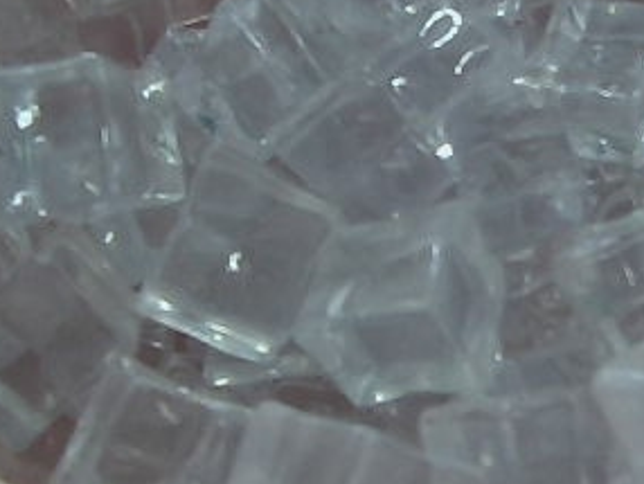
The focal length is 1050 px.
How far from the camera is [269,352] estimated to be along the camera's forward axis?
164 mm

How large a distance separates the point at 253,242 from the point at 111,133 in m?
0.029

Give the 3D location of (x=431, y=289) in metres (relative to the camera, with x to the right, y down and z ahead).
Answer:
(0.016, 0.007, 0.158)

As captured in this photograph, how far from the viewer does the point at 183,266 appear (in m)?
0.167

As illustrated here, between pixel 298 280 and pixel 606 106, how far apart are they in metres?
0.066

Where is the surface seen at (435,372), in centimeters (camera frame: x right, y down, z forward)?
(1.7, 1.9, 15.7)

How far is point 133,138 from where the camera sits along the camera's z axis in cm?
17.2

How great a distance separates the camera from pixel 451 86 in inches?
7.46

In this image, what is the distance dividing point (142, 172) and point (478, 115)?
60 mm

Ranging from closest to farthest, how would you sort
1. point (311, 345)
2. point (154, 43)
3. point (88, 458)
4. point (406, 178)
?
point (88, 458) → point (311, 345) → point (406, 178) → point (154, 43)

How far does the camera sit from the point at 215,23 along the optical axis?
188mm

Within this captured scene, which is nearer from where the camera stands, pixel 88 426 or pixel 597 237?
pixel 88 426

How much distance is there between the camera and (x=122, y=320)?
163 mm

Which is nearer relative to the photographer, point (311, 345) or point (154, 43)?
point (311, 345)

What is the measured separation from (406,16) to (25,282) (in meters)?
0.084

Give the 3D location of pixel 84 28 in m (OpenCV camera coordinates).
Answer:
(-0.045, -0.041, 0.202)

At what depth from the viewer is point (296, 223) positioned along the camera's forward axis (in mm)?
171

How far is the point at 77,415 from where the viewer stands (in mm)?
155

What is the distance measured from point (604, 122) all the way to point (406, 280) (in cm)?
5.3

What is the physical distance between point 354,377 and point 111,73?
0.062 metres

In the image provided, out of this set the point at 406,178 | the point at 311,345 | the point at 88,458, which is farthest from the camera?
the point at 406,178

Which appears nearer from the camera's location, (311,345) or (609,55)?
(311,345)

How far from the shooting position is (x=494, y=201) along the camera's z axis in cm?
17.6
